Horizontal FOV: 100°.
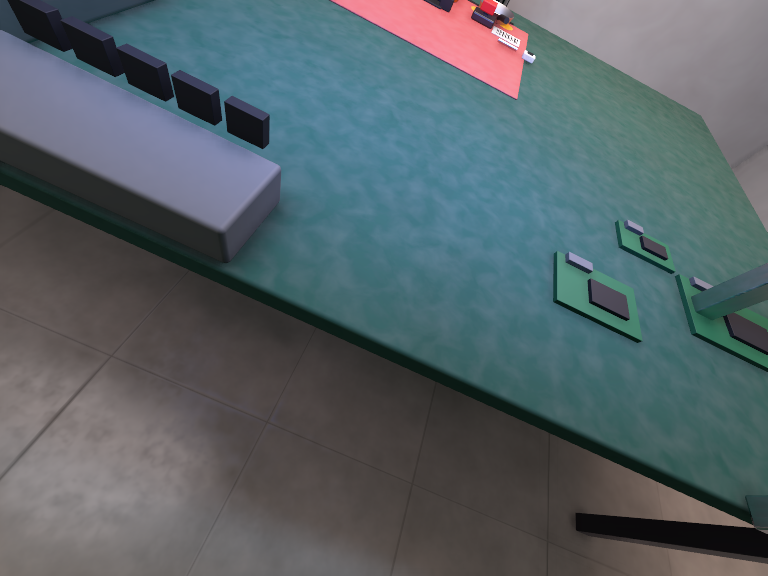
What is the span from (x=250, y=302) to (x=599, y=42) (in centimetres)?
315.7

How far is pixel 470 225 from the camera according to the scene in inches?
27.19

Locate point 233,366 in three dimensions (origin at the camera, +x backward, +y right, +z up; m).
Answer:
(-1.155, -0.538, -0.280)

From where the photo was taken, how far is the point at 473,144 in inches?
33.98

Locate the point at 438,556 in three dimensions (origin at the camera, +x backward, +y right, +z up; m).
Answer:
(-1.054, 0.178, -0.875)

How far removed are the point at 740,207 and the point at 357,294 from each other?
5.201 ft

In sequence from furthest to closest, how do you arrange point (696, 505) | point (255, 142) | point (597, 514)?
1. point (696, 505)
2. point (597, 514)
3. point (255, 142)

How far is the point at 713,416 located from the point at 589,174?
27.20 inches

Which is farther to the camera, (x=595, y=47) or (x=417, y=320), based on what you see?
(x=595, y=47)

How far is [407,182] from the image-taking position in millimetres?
700

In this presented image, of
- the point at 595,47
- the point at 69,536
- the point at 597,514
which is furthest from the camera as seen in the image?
the point at 595,47

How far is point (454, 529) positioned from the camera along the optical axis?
1.107 m

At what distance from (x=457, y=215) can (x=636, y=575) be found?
155.2cm

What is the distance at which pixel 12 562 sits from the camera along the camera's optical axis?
0.785 metres

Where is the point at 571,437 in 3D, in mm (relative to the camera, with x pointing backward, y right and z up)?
(-532, 309, -246)

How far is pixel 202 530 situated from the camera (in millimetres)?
916

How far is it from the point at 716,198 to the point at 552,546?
1409mm

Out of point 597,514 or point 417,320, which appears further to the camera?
point 597,514

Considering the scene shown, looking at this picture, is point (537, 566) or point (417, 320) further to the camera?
point (537, 566)

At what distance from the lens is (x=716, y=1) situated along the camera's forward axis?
7.058ft

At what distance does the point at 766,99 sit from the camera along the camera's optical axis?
7.983ft

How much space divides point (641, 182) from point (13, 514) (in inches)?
79.94

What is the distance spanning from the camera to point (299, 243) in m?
0.535
